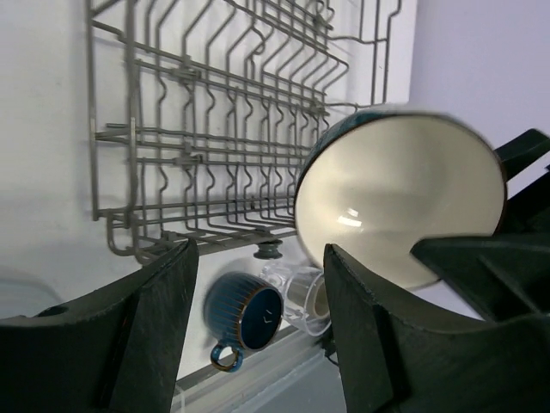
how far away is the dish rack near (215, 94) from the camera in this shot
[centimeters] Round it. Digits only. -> 36
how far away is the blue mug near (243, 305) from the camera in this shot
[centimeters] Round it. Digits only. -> 35
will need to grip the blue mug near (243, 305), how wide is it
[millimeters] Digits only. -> 90
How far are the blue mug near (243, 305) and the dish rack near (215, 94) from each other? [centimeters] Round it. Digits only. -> 23
